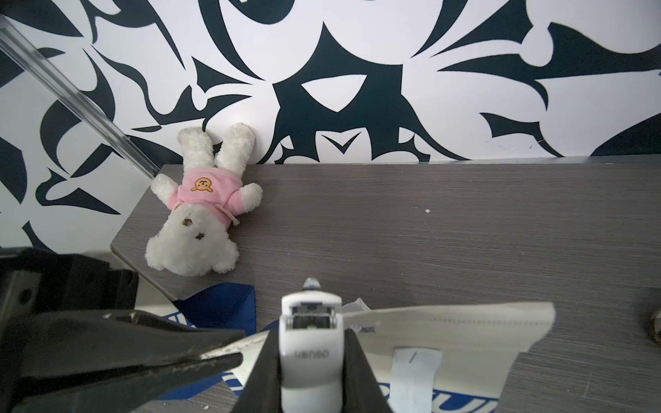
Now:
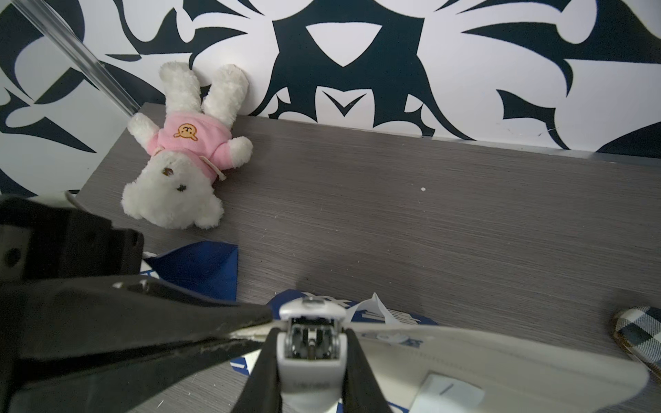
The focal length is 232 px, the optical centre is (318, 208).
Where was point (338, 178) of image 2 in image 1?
[345, 211]
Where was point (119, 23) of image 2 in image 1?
[144, 103]
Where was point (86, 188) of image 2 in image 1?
[112, 247]
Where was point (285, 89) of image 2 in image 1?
[288, 137]
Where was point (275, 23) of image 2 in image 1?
[275, 85]
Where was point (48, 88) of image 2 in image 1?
[82, 163]
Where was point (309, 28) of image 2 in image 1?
[304, 85]
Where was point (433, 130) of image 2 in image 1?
[428, 156]
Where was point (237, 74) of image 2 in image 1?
[244, 131]
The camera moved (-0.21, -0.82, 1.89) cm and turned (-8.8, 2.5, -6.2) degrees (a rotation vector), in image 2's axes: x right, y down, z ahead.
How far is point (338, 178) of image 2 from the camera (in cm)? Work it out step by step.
Match in image 1: (345, 211)
Lens distortion: small
Corrected for the turn = (345, 211) rotated by (8.8, -2.5, 6.2) degrees = (336, 178)
Parallax in x = 336 - 338 = -2 px, too small to triangulate
Estimated depth ≈ 43.6 cm
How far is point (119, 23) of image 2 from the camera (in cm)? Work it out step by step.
Match in image 1: (144, 103)
Lens distortion: small, but non-square pixels can throw off triangulation
Estimated depth ≈ 44.5 cm
